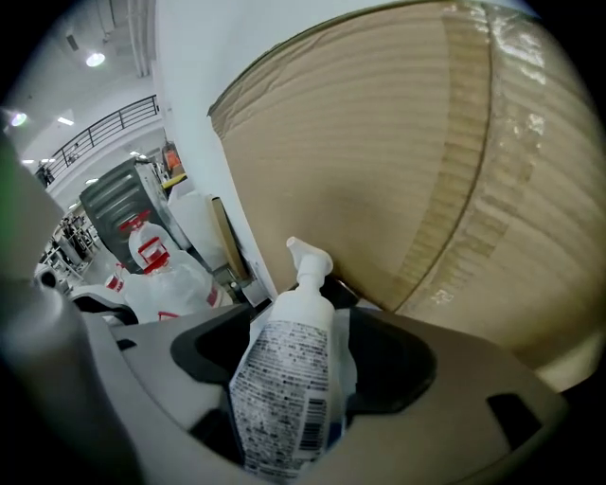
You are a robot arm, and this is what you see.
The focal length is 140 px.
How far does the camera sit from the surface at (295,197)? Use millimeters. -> 130 millimeters.
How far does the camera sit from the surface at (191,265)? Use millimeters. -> 511 millimeters.
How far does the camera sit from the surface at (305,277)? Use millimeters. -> 96 millimeters.
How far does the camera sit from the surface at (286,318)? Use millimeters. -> 73 millimeters.
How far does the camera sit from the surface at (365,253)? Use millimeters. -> 101 millimeters.
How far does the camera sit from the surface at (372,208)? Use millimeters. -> 79 millimeters.
